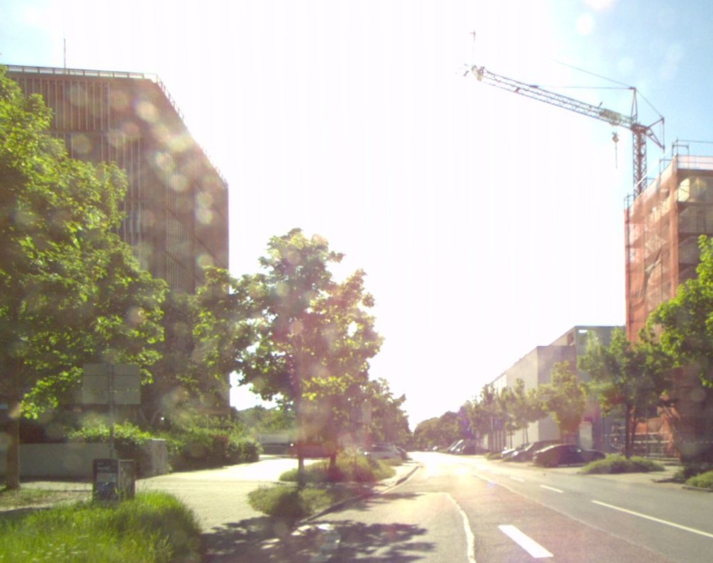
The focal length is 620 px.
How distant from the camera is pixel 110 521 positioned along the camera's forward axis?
909 centimetres

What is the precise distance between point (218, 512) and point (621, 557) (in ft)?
32.1

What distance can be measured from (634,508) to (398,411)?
39.1 meters

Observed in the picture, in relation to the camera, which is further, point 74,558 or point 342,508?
point 342,508

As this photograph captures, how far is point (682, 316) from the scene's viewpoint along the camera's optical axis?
58.4 feet

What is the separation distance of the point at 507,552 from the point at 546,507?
569 cm

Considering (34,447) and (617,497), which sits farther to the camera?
(34,447)

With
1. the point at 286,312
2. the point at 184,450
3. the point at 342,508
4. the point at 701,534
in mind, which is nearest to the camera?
the point at 701,534

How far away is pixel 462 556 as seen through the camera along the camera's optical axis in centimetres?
804

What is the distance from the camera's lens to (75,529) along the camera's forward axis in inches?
366

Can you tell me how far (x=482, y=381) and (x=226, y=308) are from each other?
61.0m

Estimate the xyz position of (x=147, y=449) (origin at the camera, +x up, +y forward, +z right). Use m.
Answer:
(-6.80, 26.24, -8.17)

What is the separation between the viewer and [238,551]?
32.2ft

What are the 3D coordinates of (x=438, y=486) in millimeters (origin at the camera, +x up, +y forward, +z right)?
(-7356, 21929, 3025)

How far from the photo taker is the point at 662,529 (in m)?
9.32

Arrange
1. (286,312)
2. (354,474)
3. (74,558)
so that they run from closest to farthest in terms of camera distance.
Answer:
(74,558) < (286,312) < (354,474)

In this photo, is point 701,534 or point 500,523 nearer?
point 701,534

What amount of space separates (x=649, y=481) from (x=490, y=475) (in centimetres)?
732

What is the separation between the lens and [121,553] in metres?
7.50

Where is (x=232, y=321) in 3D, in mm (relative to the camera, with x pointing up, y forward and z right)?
(-1077, 16652, -2903)

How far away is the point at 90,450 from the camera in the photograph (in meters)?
24.9

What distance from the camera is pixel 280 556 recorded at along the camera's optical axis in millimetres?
9038

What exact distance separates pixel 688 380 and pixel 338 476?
25.6m
